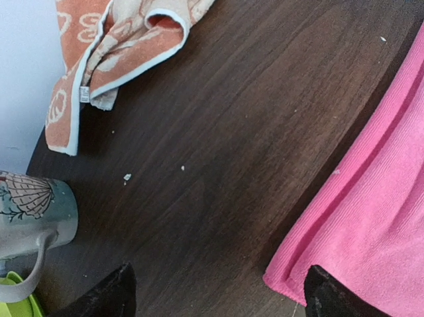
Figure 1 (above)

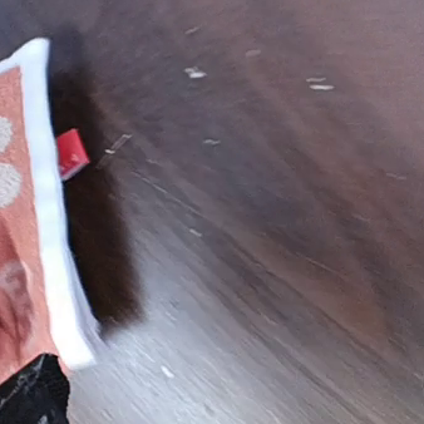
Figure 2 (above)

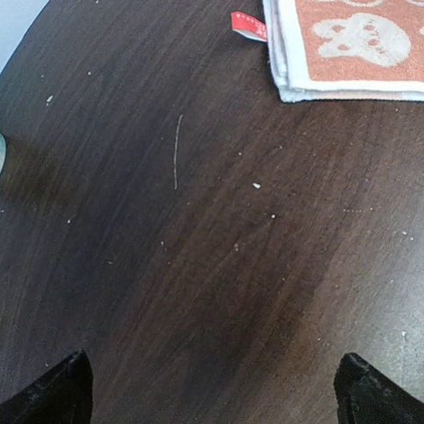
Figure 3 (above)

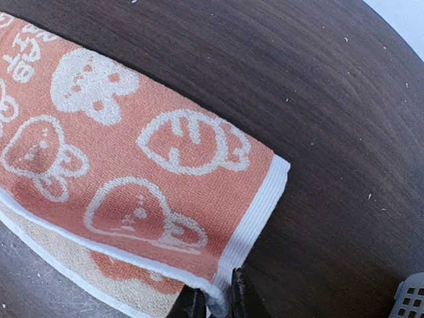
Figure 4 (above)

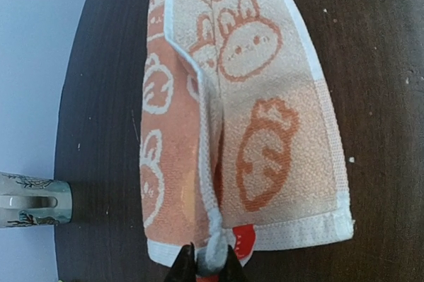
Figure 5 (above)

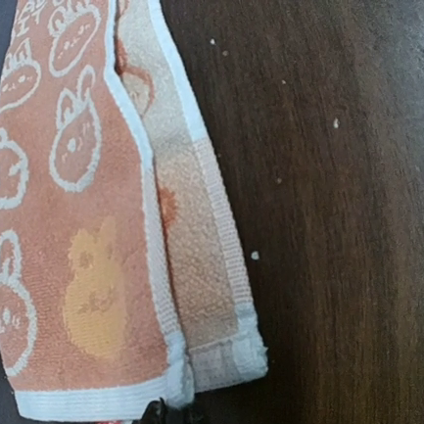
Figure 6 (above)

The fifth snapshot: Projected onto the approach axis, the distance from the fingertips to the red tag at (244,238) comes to 2.6 cm.
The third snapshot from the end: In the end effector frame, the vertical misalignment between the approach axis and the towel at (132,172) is 3.2 cm up.
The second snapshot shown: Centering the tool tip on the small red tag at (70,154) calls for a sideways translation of 6.9 cm left.
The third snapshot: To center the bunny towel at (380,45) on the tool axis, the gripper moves 10.9 cm right and 13.0 cm up.
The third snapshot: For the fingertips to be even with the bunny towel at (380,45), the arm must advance 12.3 cm.
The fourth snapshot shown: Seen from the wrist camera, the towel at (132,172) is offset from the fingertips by 4.7 cm left.
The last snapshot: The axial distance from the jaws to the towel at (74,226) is 6.5 cm.
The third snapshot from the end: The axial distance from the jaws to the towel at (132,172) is 4.2 cm.
